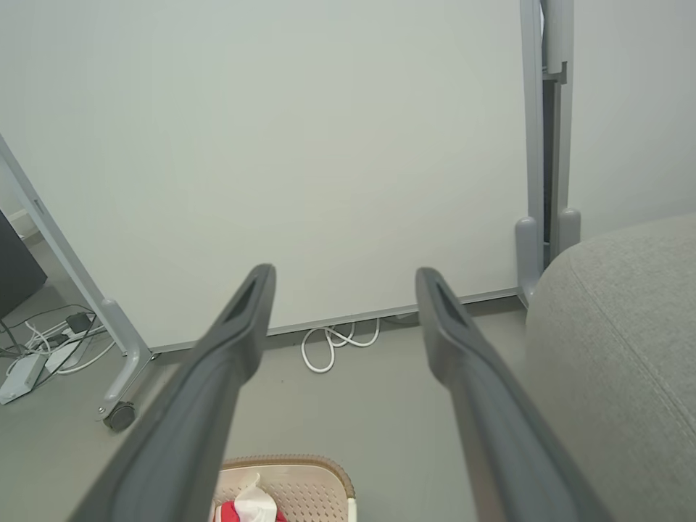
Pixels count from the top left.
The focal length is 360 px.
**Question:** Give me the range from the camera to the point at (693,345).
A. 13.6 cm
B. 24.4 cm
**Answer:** B

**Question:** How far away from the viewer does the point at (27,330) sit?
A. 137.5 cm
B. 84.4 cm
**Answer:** A

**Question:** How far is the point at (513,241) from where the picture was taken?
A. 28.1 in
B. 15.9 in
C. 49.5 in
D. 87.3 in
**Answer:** A

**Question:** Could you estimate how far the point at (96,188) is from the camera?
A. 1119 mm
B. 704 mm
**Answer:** B

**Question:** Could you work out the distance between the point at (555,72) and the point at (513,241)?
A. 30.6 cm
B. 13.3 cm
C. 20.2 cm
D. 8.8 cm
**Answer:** A

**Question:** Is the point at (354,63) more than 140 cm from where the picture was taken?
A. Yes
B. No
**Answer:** B

